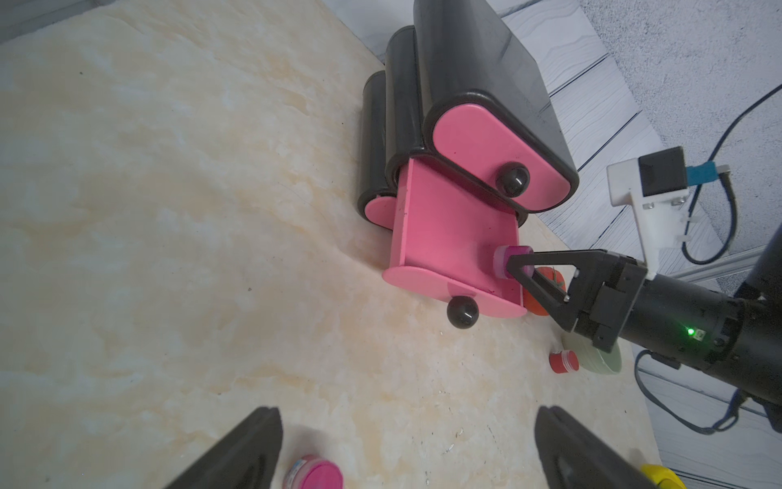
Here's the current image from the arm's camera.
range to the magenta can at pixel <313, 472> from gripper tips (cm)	13
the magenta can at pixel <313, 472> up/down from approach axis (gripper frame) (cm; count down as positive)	12
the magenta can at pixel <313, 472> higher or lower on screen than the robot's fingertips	lower
